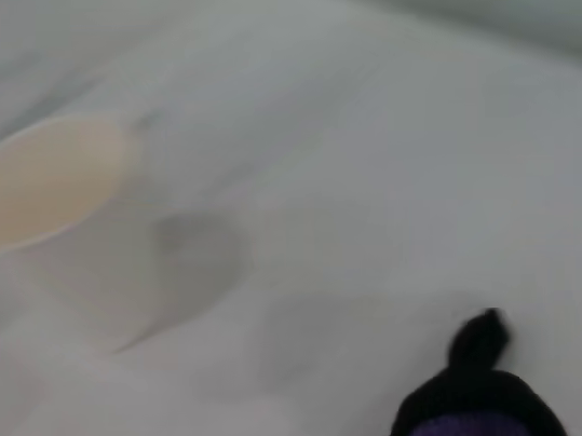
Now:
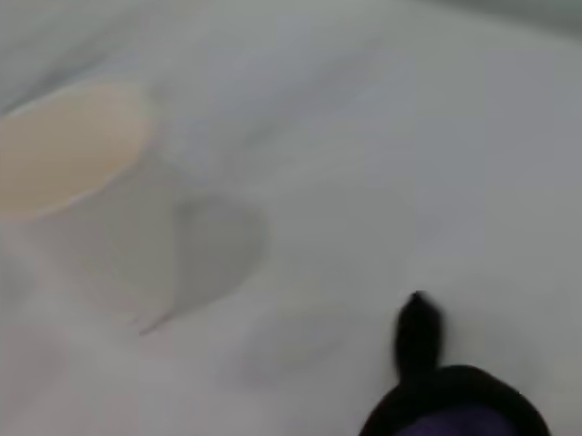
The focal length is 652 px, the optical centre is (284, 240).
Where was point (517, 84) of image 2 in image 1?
[465, 114]
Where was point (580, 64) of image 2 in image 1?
[524, 94]
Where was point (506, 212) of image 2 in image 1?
[448, 240]
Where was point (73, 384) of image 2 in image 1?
[36, 409]
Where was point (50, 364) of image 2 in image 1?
[14, 389]
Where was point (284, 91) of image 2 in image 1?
[245, 117]
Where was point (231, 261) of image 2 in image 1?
[189, 288]
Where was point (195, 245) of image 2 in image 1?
[156, 271]
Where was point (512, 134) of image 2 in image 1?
[457, 163]
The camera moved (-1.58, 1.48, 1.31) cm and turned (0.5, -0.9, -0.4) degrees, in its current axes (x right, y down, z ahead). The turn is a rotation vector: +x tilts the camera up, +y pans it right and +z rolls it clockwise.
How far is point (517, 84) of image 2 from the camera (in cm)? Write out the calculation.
In image 1: (465, 114)
Lens distortion: small
Without the rotation = (465, 114) rotated by (-0.5, 0.9, 0.4) degrees = (477, 121)
Parallax in x = 477 - 517 = -40 px
Pixels from centre = 477 - 284 = 193 px
Depth = (focal length × move right - pixels from centre × move ahead) / parallax = (652 × (-1.58) - 193 × 1.31) / (-40) = (-1030.16 - 252.83) / (-40) = -1282.99 / (-40) = 32.1 cm
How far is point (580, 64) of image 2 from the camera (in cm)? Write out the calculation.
In image 1: (524, 94)
Lens distortion: small
Without the rotation = (524, 94) rotated by (-0.5, 0.9, 0.4) degrees = (536, 101)
Parallax in x = 536 - 580 = -44 px
Pixels from centre = 536 - 284 = 252 px
Depth = (focal length × move right - pixels from centre × move ahead) / parallax = (652 × (-1.58) - 252 × 1.31) / (-44) = (-1030.16 - 330.12) / (-44) = -1360.28 / (-44) = 30.9 cm
